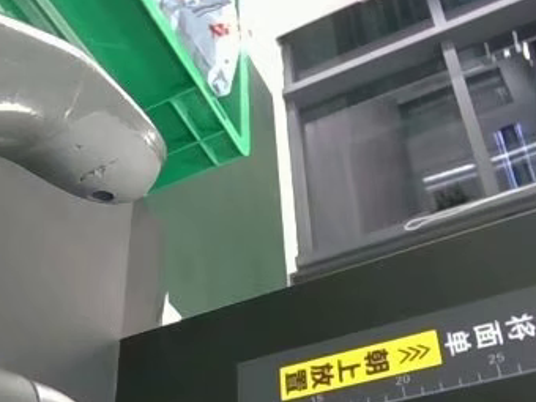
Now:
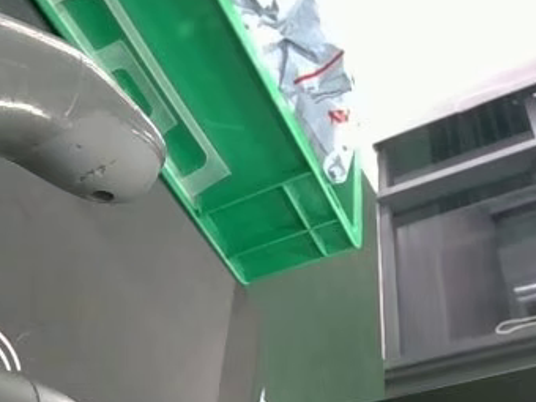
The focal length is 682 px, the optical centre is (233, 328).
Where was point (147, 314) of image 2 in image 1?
[51, 232]
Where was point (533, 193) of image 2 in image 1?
[436, 81]
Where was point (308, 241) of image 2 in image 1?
[199, 152]
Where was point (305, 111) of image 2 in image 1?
[187, 25]
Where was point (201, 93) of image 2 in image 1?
[84, 14]
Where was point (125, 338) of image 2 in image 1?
[32, 255]
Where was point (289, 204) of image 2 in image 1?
[178, 117]
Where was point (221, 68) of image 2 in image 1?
out of view
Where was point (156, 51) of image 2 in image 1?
out of view
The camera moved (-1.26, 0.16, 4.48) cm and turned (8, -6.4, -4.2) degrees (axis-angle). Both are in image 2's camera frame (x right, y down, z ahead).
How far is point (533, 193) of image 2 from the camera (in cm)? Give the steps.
Match in image 1: (436, 81)
Lens distortion: small
With the camera's turn undone = (436, 81) rotated by (-8, 6.4, 4.2) degrees = (527, 194)
Shift in x = 527 - 533 = -6 px, too small to triangulate
Depth ≈ 313.8 cm
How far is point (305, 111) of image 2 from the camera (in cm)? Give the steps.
Match in image 1: (187, 25)
Lens distortion: small
With the camera's turn undone = (187, 25) rotated by (-8, 6.4, 4.2) degrees = (282, 133)
Shift in x = 282 - 305 = -23 px
Pixels from centre = 282 - 233 = 49 px
Depth = (focal length · move right - pixels from centre · move ahead) / shift = (682 · (-1.26) - 49 · 4.48) / (-23) = (-859.32 - 219.52) / (-23) = -1078.84 / (-23) = 46.9 cm
